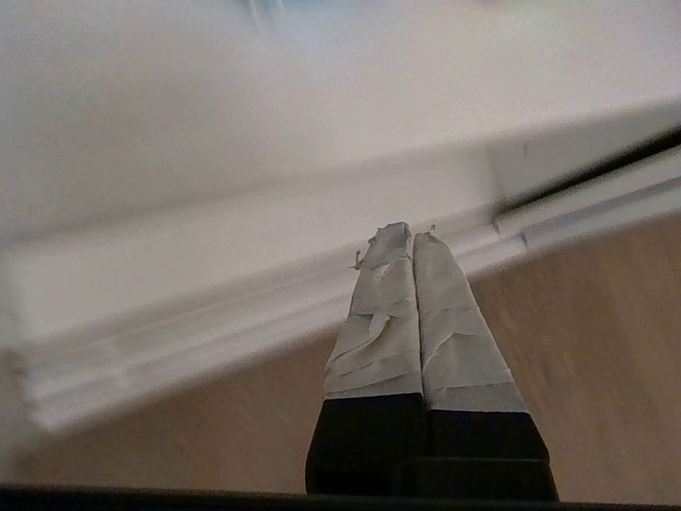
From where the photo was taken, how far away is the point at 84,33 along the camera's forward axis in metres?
0.212

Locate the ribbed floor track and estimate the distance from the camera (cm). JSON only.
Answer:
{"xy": [249, 319], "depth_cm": 63.4}

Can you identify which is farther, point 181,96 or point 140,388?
point 140,388

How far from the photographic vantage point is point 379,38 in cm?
27.1

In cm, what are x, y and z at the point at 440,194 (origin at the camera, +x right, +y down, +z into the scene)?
(17.7, -10.9, 81.6)

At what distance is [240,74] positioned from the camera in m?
0.233

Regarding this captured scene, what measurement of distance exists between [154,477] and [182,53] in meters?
0.565

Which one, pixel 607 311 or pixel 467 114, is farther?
pixel 607 311

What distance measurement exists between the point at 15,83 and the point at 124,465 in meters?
0.544

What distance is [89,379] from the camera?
54.8 centimetres

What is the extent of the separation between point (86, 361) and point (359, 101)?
1.552 ft

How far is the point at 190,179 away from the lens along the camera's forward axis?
0.209 m

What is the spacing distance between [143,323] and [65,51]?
1.413ft

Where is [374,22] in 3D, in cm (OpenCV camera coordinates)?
(2.1, -13.8, 27.3)

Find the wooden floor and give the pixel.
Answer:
(653,341)

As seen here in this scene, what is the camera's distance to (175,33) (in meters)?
0.227

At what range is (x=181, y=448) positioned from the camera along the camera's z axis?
2.049 ft

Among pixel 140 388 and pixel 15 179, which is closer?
pixel 15 179

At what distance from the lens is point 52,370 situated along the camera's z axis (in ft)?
1.751
